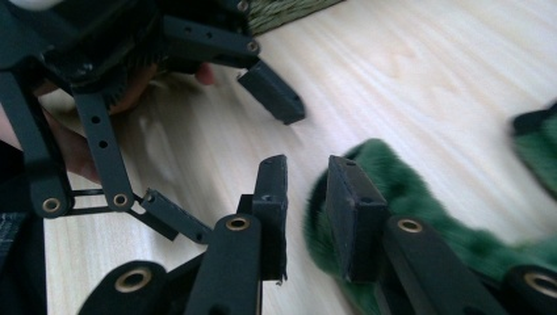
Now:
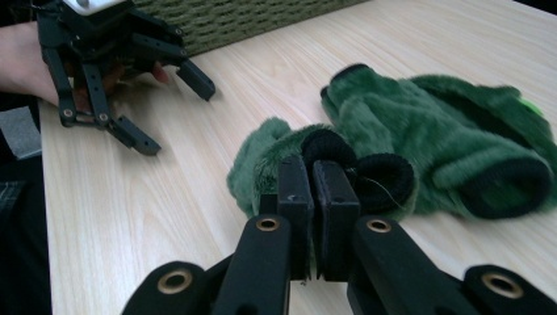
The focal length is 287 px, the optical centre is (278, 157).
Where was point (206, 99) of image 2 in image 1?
[287, 122]
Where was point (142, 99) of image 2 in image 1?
[183, 113]
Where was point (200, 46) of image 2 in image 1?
[268, 20]
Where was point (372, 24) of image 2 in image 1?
out of view
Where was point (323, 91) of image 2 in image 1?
[520, 123]
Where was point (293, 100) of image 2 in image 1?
[442, 128]
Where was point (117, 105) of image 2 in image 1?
[145, 126]
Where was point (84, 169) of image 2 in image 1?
[102, 249]
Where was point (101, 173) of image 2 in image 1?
hidden
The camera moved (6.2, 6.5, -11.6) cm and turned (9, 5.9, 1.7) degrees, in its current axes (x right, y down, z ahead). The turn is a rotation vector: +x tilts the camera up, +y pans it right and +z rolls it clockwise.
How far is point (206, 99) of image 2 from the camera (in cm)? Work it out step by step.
In image 1: (287, 122)
Lens distortion: small
With the camera's turn undone = (287, 122) rotated by (-9, -5.9, -1.7) degrees = (257, 167)
Shift in y = 167 - 99 = 68 px
Pixels from centre = 167 - 157 = 10 px
Depth = (focal length * move down - pixels from centre * move ahead) / shift = (287 * 6.5 - 10 * (-11.6)) / 68 = (1865.5 - (-116)) / 68 = 1981.5 / 68 = 29.1 cm
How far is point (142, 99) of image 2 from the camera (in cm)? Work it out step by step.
In image 1: (183, 113)
Lens distortion: small
With the camera's turn undone = (183, 113) rotated by (-9, -5.9, -1.7) degrees = (150, 161)
Shift in y = 161 - 99 = 62 px
Pixels from centre = 161 - 157 = 4 px
Depth = (focal length * move down - pixels from centre * move ahead) / shift = (287 * 6.5 - 4 * (-11.6)) / 62 = (1865.5 - (-46.4)) / 62 = 1911.9 / 62 = 30.8 cm
